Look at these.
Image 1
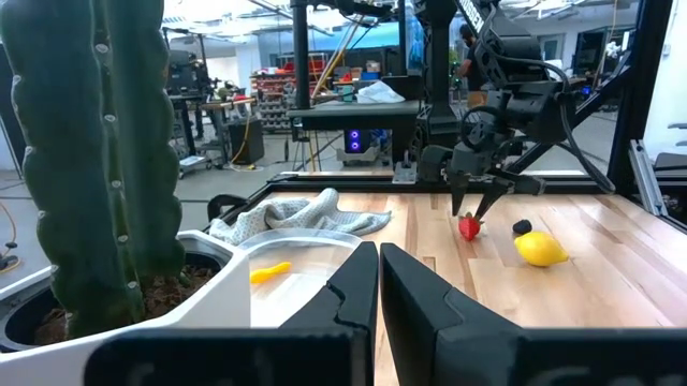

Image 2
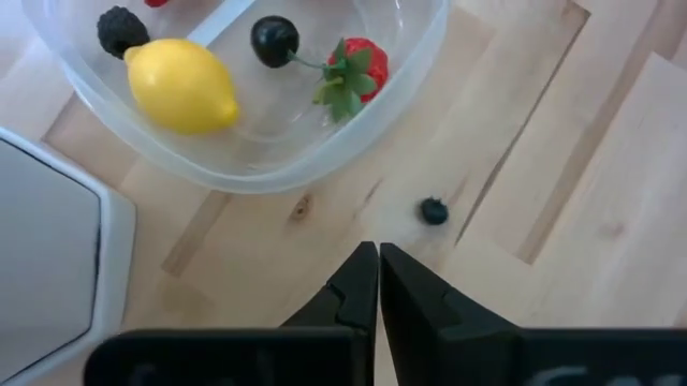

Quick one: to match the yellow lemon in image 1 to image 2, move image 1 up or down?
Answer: up
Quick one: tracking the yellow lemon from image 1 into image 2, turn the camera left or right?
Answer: left
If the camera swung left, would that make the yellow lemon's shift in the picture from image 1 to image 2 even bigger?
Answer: no
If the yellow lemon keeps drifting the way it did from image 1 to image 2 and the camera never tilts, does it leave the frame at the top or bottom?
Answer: top
